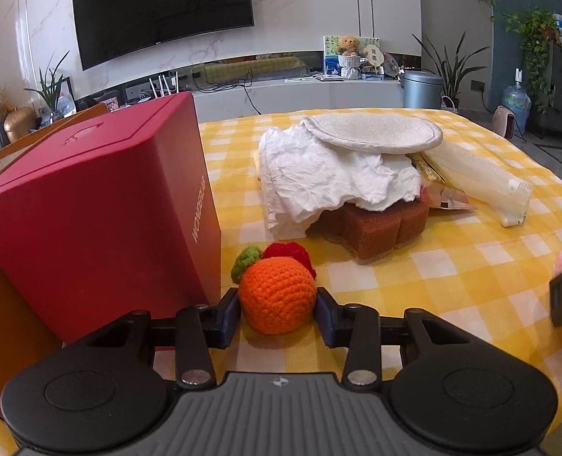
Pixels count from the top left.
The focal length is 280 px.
**Camera-wise, the orange crochet ball located at (x=277, y=295) or the spot at (x=71, y=61), which is closer?**
Of the spot at (x=71, y=61) and the orange crochet ball located at (x=277, y=295), the one nearer the lens is the orange crochet ball located at (x=277, y=295).

**the depth at the spot at (x=285, y=202)?**
The z-distance from the camera to the spot at (x=285, y=202) is 6.9 inches.

**How far does the spot at (x=340, y=288) lie from the point of view of this shot?**
Looking through the camera, the spot at (x=340, y=288) is about 6.6 inches away.

**what's the real distance the orange crochet ball located at (x=277, y=295) to the spot at (x=78, y=200)**
Measured in 3D, the distance from the orange crochet ball located at (x=277, y=295) to the spot at (x=78, y=200) is 3.5 inches.

**Judging from the image, how far is the spot at (x=71, y=61) from the spot at (x=285, y=202)?**
The spot at (x=285, y=202) lies at a distance from the spot at (x=71, y=61) of about 85.0 inches.

**Quick one: depth of the spot at (x=244, y=161)?**
In camera coordinates, the spot at (x=244, y=161) has a depth of 12.8 inches.

**Give me the depth of the spot at (x=78, y=200).**
The camera sees the spot at (x=78, y=200) at a depth of 3.2 inches.

